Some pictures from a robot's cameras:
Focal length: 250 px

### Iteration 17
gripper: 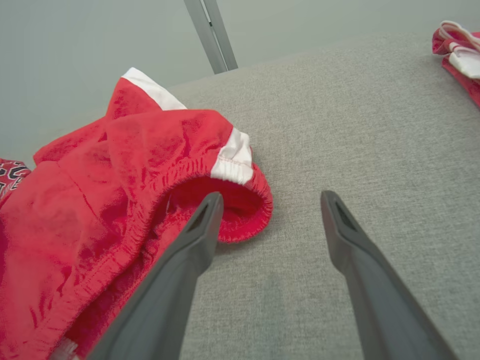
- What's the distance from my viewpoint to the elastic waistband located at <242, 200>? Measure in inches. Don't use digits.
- six inches

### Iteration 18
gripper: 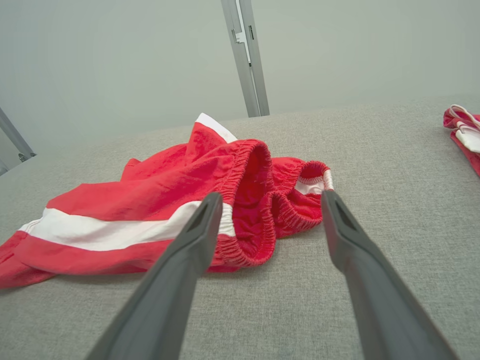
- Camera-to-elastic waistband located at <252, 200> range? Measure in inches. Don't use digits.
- nine inches
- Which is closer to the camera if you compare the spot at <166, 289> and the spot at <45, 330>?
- the spot at <166, 289>
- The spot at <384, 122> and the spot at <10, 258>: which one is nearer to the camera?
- the spot at <10, 258>
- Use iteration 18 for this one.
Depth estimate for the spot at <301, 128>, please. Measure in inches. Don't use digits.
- fifteen inches
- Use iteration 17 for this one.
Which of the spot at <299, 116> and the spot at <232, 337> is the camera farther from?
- the spot at <299, 116>
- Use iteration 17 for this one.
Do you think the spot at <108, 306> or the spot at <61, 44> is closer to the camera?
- the spot at <108, 306>
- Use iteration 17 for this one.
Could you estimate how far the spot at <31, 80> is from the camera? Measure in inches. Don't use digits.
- thirty-one inches
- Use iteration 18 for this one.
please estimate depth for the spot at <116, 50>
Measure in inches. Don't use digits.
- thirty-one inches
